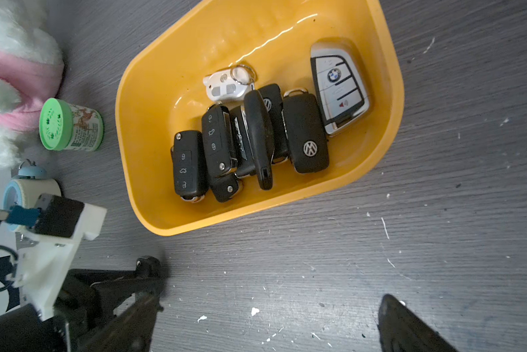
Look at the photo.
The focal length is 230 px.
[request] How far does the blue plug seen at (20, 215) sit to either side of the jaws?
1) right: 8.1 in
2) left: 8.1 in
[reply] 2)
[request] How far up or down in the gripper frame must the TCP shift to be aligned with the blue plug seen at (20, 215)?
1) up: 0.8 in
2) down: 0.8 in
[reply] 2)
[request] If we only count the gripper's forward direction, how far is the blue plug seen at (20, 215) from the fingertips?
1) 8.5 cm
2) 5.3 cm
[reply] 1)
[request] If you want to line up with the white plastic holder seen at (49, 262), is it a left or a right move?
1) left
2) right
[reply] 1)
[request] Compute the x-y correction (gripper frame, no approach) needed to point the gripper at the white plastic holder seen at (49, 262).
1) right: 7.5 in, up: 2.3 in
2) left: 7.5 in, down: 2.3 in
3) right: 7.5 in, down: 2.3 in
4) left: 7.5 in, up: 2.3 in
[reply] 2)
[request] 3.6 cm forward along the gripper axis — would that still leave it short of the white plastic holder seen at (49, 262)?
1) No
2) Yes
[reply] 2)
